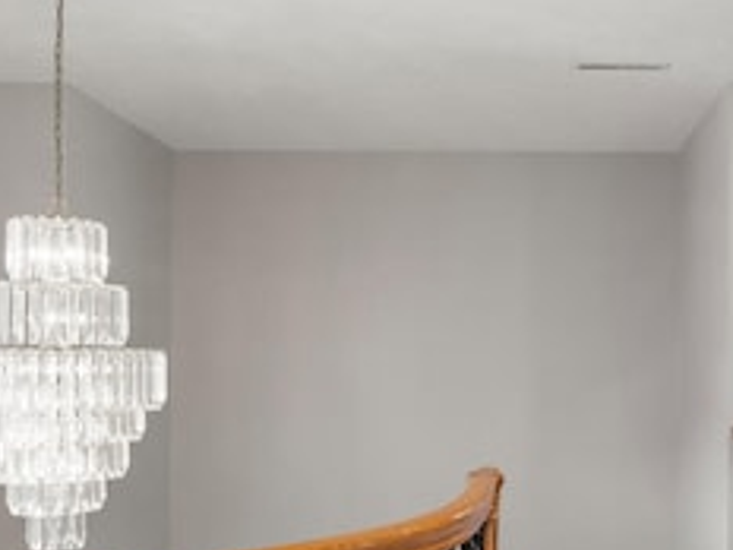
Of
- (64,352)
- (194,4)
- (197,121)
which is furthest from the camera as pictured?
(197,121)

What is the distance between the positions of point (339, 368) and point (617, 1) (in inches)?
142

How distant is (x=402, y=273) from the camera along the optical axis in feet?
22.7

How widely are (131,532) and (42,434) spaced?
3.03 m

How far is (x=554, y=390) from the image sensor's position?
676 centimetres

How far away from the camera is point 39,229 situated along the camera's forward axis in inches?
142

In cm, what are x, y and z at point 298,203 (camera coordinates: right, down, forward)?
(-39, -43, 700)

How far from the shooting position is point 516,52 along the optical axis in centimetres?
453

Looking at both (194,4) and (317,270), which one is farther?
(317,270)

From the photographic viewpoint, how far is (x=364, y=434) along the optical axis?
6.86m

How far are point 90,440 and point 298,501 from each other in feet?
11.5

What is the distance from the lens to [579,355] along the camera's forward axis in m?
6.76

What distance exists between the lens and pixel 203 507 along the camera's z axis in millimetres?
6902

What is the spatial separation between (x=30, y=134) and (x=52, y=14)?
4.05 feet

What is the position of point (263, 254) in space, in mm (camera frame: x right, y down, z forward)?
(-609, -116, 6999)

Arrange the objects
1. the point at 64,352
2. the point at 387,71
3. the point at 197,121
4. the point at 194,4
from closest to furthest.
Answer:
the point at 64,352 → the point at 194,4 → the point at 387,71 → the point at 197,121

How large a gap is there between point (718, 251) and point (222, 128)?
9.57ft

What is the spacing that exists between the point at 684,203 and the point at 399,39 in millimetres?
2612

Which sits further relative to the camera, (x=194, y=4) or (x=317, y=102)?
(x=317, y=102)

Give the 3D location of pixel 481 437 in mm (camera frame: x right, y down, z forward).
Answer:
(732, 1025, 6771)

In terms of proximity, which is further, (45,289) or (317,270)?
(317,270)

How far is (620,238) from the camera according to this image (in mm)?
6781

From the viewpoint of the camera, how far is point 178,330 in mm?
7015
